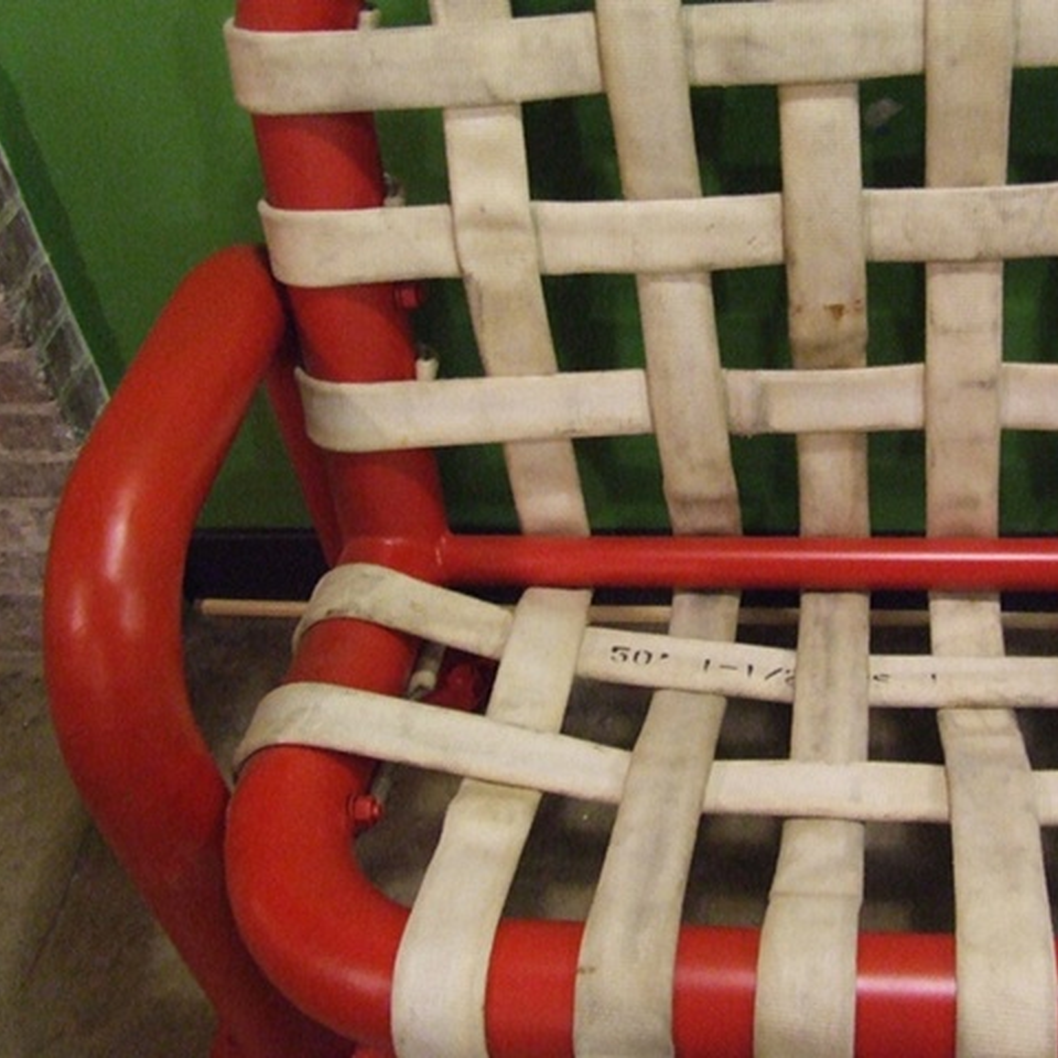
<question>For my lab report, what is the width of the red painted pipe near (144, 627)? In cm, please. Round it.</question>
<answer>9 cm</answer>
<question>Taking depth into account, what's the distance between the horizontal woven strap near (889, 673) and the red painted pipe near (144, 627)? In cm, please. Round it.</question>
<answer>57 cm</answer>
